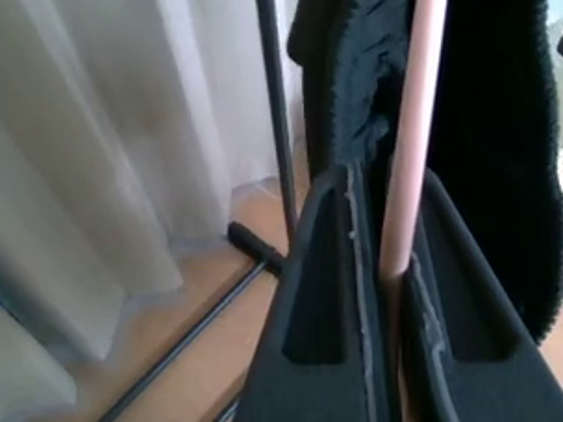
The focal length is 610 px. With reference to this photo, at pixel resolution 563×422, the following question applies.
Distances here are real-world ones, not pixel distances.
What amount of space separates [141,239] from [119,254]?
46 mm

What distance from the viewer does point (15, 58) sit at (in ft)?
2.406

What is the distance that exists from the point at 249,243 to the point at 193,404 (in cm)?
35.1

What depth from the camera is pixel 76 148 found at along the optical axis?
2.868 ft

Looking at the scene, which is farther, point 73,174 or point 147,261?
point 147,261

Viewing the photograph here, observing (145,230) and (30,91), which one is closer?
(30,91)

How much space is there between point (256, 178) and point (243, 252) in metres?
0.165

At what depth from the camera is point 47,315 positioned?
100.3 centimetres

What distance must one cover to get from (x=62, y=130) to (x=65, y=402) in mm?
573

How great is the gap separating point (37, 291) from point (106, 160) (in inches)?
8.98

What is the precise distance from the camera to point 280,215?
4.412 feet

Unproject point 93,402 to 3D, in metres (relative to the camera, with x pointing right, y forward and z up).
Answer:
(-0.353, 1.171, -0.363)

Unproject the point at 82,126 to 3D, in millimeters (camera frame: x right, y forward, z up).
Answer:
(-273, 857, 117)

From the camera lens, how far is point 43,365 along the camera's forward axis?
1.053 metres

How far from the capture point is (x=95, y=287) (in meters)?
1.089

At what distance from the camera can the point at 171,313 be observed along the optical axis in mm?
1268

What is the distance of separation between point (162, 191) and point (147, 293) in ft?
0.790

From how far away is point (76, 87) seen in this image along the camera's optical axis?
0.816 meters

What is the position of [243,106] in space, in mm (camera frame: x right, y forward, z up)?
(-68, 1126, 195)

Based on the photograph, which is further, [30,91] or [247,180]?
[247,180]

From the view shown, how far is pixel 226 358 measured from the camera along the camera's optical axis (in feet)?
3.913
